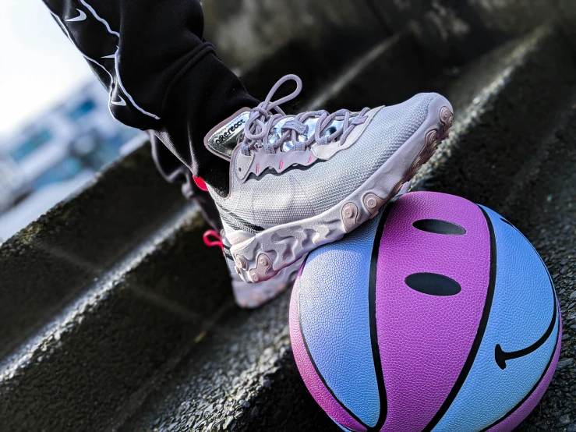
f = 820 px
the rubber outsole located at 348,209 → the gray sneaker located at 314,173 length	5.6 cm
depth at the gray sneaker located at 314,173	83.0 cm
depth reading for the blue panel of basketball located at 343,320	77.8 cm
estimated depth of the mesh upper located at 324,174	82.3 cm
the rubber outsole located at 348,209 depth	80.1 cm
measured depth of the spot at 330,362	78.3 cm
Distance (the mesh upper located at 324,174, the blue panel of basketball located at 343,320)	14.8 cm
